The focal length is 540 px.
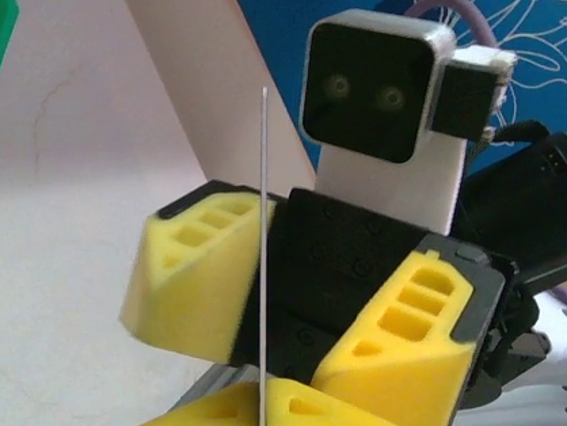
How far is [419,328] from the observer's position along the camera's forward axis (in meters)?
0.12

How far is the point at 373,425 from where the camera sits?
74 mm

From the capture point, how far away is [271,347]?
0.19m

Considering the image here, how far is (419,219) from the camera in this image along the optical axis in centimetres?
18.4

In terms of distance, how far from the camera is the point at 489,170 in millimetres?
249

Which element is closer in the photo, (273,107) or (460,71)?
(460,71)

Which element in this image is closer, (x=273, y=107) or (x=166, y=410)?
(x=166, y=410)

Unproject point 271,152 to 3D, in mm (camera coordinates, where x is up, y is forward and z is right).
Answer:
(86, 761, -17)

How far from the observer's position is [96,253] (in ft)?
1.44

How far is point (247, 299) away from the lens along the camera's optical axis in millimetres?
169

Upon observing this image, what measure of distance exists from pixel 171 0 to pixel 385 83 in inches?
27.02

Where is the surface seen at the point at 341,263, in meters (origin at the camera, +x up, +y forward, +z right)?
(-0.017, 0.183, 0.019)

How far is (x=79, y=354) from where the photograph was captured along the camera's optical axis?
373 millimetres

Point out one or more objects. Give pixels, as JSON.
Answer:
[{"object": "card", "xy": [263, 239]}]

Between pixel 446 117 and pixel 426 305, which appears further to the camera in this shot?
pixel 446 117

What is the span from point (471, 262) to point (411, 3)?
62.8 cm

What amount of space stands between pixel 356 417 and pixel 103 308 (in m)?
0.38

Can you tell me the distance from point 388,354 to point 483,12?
67.7cm
